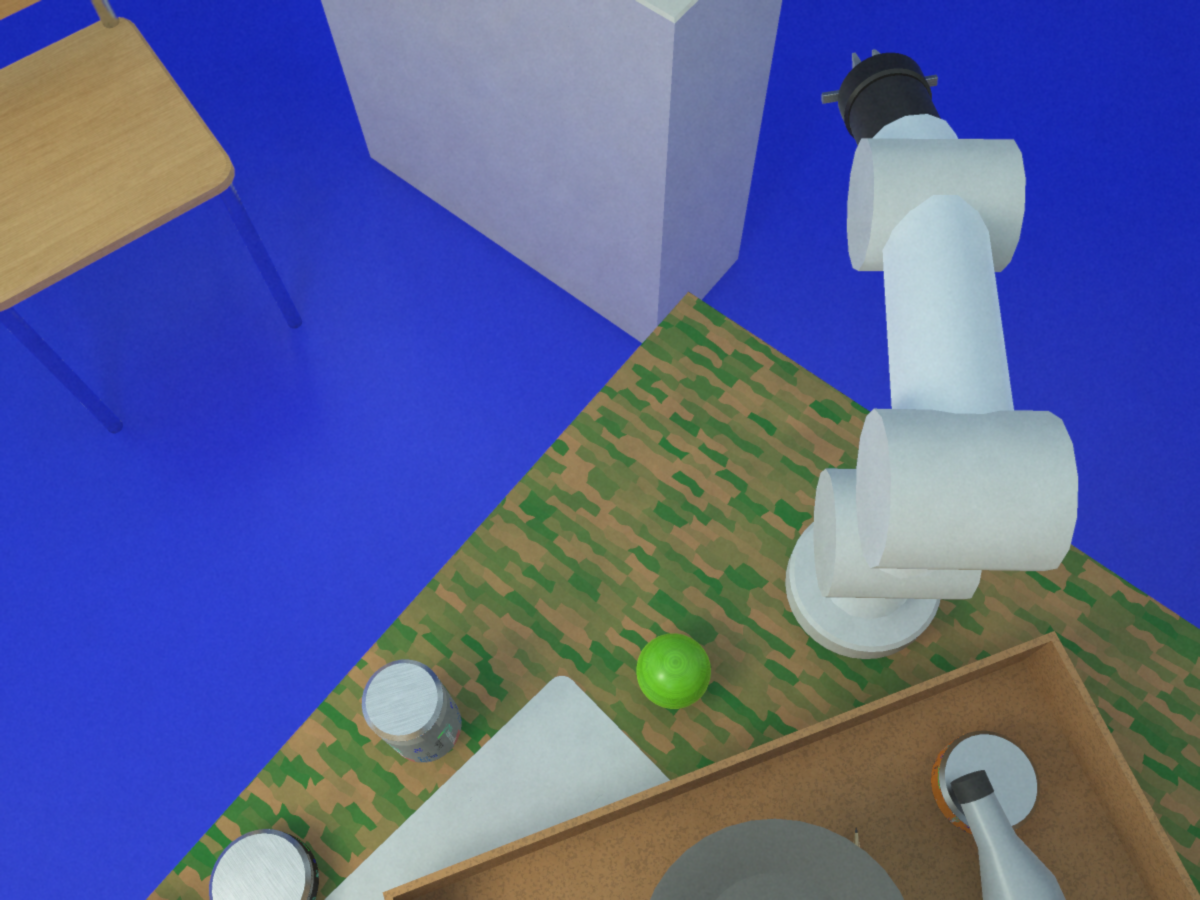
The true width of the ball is 6.4 centimetres.
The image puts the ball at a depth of 96.4 centimetres.
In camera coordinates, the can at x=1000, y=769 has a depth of 95.1 centimetres.
